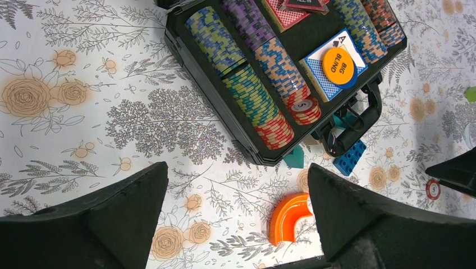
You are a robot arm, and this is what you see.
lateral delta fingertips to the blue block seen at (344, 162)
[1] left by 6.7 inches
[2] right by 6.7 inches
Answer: [2]
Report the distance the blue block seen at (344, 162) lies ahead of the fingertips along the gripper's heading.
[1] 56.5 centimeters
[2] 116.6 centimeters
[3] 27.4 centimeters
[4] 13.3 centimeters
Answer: [4]
